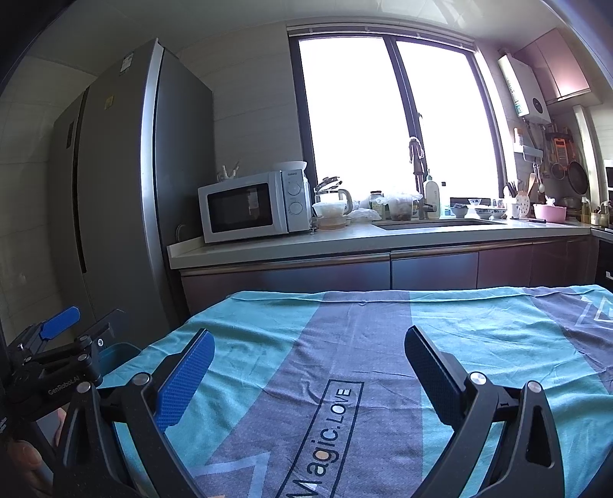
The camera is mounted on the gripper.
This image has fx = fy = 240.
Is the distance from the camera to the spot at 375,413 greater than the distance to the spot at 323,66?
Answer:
no
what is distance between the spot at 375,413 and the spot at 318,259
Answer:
0.564 m
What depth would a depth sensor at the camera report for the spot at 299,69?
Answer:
1.111 m
